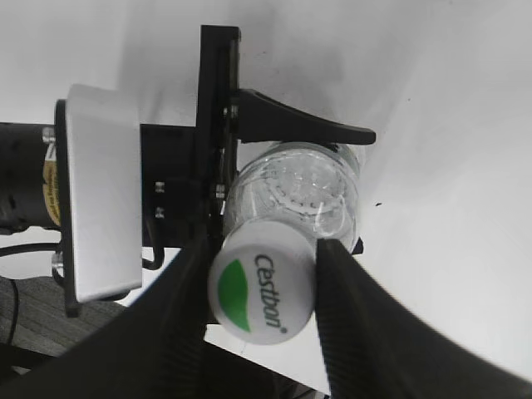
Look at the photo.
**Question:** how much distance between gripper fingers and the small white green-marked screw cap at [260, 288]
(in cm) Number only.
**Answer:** 1.6

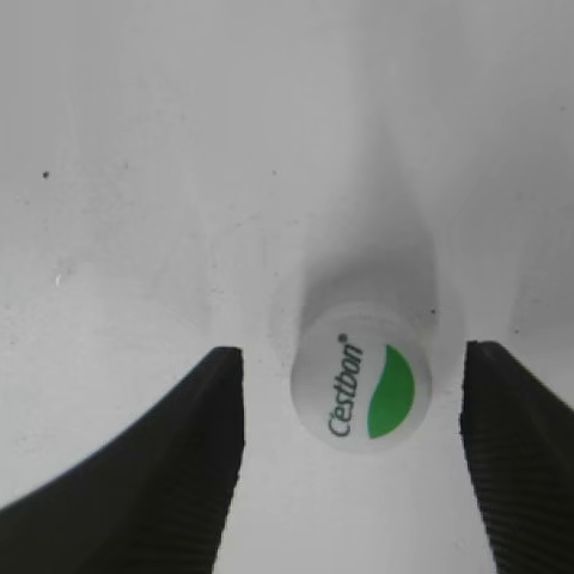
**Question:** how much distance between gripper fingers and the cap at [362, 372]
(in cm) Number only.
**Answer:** 0.4

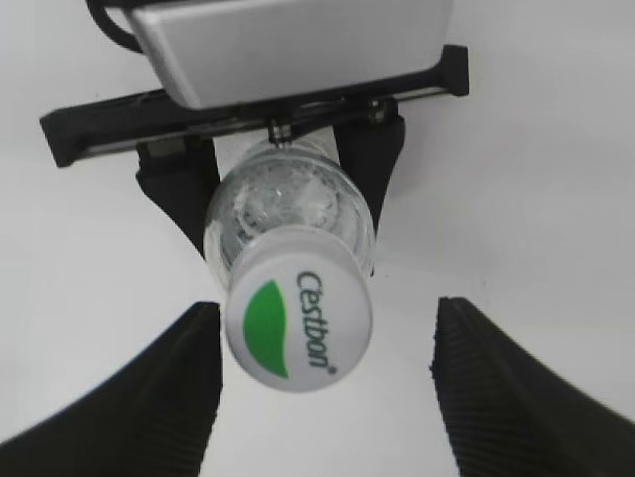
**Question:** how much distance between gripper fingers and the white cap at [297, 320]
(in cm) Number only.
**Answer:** 1.8

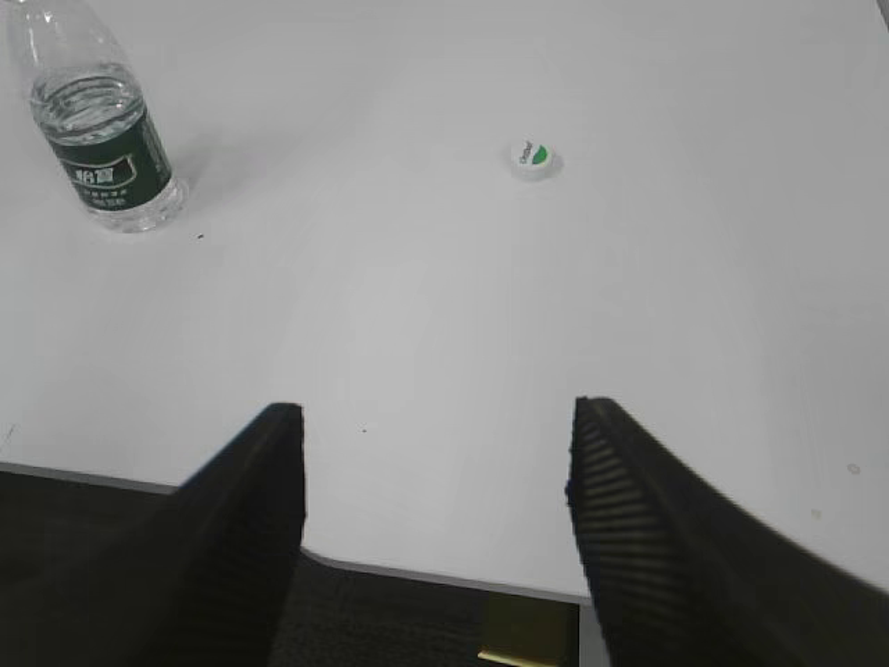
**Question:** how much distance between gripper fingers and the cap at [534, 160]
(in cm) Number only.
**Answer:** 39.9

